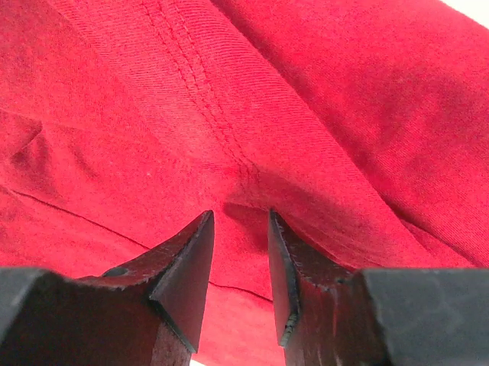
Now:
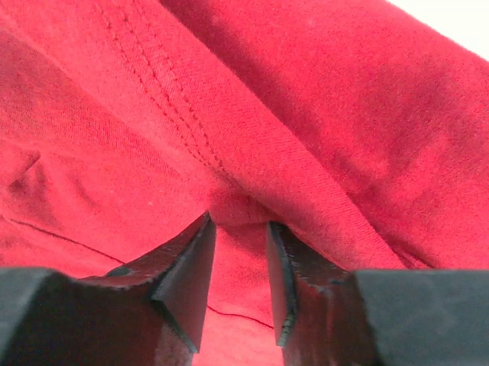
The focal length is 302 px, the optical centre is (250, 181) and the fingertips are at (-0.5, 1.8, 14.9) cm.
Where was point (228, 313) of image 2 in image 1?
[224, 285]
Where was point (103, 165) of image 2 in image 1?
[103, 135]
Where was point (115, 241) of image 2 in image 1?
[114, 213]
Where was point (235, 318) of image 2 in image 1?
[232, 290]
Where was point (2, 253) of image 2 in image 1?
[6, 226]
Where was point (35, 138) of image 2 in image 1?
[35, 111]
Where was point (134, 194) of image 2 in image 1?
[134, 166]
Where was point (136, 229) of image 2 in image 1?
[135, 201]
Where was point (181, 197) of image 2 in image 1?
[179, 168]
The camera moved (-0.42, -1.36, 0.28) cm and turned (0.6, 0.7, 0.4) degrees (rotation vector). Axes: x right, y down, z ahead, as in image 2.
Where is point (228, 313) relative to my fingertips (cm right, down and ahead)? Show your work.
Match in image 1: (224, 285)
Lens distortion: small
With the camera's turn undone = (224, 285) rotated by (-0.6, -0.7, -0.4) degrees = (221, 289)
Disparity in y = 289 − 313 = -24 px
Pixels from centre = 289 − 181 = 108 px
Depth = (focal length × move down − pixels from centre × move ahead) ÷ disparity = (302 × (-1.36) − 108 × 0.28) ÷ (-24) = (-410.72 − 30.24) ÷ (-24) = -440.96 ÷ (-24) = 18.4 cm
Right of the camera = (x − centre x) × depth ÷ focal length = (228 − 250) × 18.4 ÷ 302 = -1.3 cm
Down from the camera = (y − centre y) × depth ÷ focal length = (313 − 181) × 18.4 ÷ 302 = 8.0 cm
From the fingertips = (right, down, depth) − fingertips = (-1.3, 8.0, 18.4) − (-0.5, 1.8, 14.9) = (-0.8, 6.2, 3.5) cm
Between the fingers? no
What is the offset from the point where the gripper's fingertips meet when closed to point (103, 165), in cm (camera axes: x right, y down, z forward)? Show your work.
Match in image 1: (103, 135)
Lens distortion: small
With the camera's turn undone = (103, 135) rotated by (-0.6, -0.7, -0.4) degrees = (98, 139)
Disparity in y = 139 − 165 = -26 px
Pixels from centre = 139 − 181 = -42 px
Depth = (focal length × move down − pixels from centre × move ahead) ÷ disparity = (302 × (-1.36) − (-42) × 0.28) ÷ (-26) = (-410.72 − (-11.76)) ÷ (-26) = -398.96 ÷ (-26) = 15.3 cm
Right of the camera = (x − centre x) × depth ÷ focal length = (103 − 250) × 15.3 ÷ 302 = -7.4 cm
Down from the camera = (y − centre y) × depth ÷ focal length = (165 − 181) × 15.3 ÷ 302 = -0.8 cm
From the fingertips = (right, down, depth) − fingertips = (-7.4, -0.8, 15.3) − (-0.5, 1.8, 14.9) = (-6.9, -2.6, 0.4) cm
Between the fingers? no
